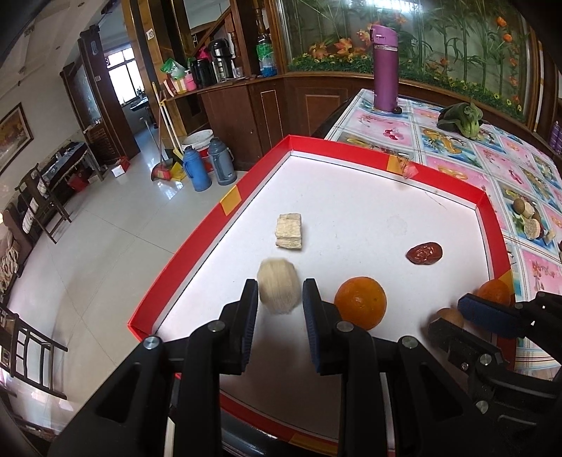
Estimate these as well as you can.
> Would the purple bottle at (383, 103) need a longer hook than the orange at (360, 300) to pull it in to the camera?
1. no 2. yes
2.
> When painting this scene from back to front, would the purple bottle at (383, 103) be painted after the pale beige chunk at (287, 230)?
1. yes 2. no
2.
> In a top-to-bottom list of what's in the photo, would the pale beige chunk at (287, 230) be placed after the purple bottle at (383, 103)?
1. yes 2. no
1.
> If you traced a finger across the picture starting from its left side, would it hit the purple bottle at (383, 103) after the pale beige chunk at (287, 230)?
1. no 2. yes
2.
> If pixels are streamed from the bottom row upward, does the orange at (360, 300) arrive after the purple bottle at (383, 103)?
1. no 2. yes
1.
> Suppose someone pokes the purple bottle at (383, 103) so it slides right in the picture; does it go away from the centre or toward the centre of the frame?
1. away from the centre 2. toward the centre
1.
